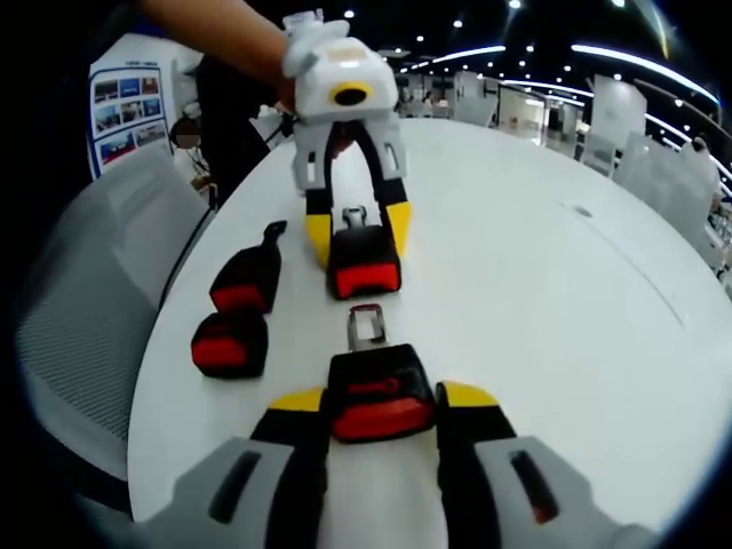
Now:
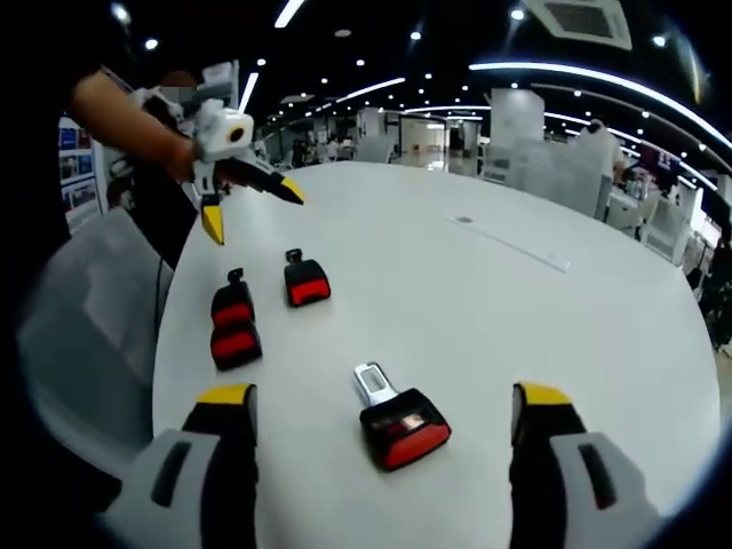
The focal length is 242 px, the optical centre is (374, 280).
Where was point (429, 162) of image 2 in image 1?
[527, 138]
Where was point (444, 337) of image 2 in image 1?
[546, 417]
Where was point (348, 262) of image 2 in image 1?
[431, 238]
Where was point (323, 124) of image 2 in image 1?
[419, 81]
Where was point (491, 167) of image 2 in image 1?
[590, 157]
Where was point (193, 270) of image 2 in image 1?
[234, 216]
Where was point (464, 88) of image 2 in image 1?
[567, 68]
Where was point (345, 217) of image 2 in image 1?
[436, 175]
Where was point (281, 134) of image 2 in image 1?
hidden
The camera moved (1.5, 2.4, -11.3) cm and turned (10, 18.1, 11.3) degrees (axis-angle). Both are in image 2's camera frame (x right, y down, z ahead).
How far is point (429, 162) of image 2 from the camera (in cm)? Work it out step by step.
In image 1: (527, 138)
Lens distortion: too large to triangulate
Depth by eye: about 539.6 cm
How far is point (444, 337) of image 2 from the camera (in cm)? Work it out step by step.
In image 1: (546, 417)
Lens distortion: too large to triangulate
Depth by eye: about 22.4 cm
